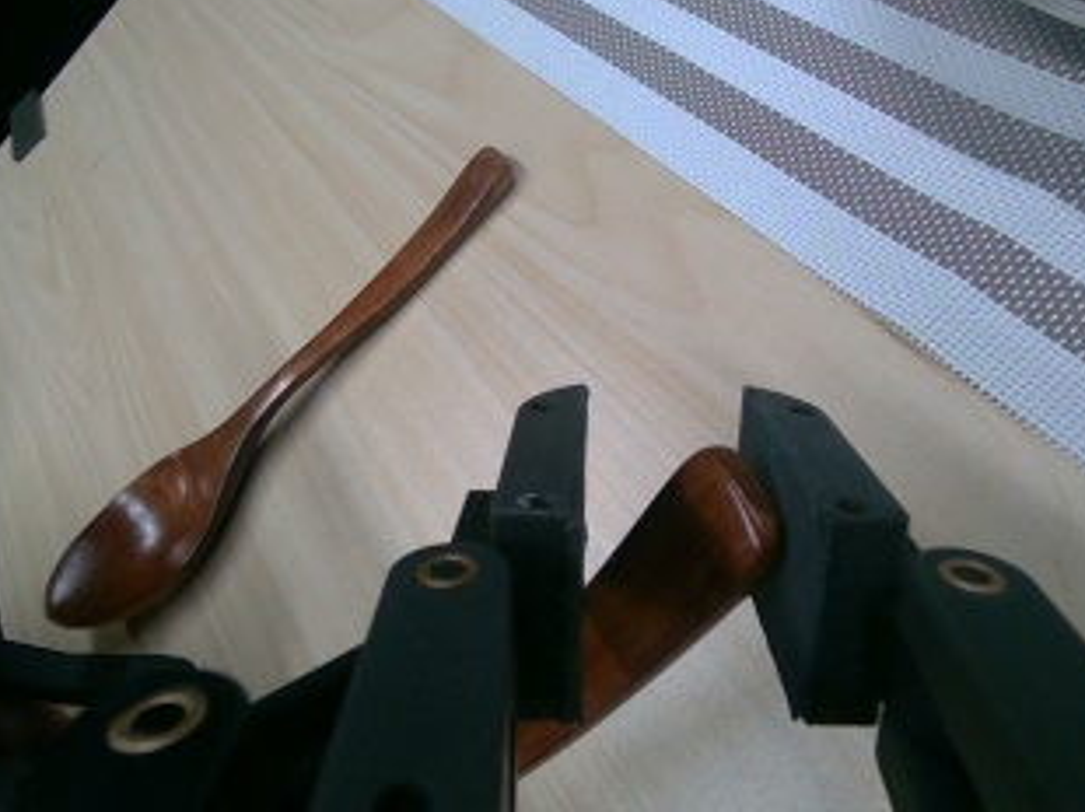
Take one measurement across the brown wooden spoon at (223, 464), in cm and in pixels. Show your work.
Physical size ≈ 17.9 cm
Opposite edges: (63, 625), (514, 175)
Size in the image = √((514 − 63)² + (625 − 175)²) = 637 px
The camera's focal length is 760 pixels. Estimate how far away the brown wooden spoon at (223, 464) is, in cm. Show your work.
Distance = focal length × physical size / size in the image = 760 × 17.9 / 637 = 21.4 cm
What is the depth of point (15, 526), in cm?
27.4
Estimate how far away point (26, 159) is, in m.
0.381
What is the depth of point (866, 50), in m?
0.174
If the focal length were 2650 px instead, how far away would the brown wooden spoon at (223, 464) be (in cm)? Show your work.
Distance = focal length × physical size / size in the image = 2650 × 17.9 / 637 = 74.5 cm
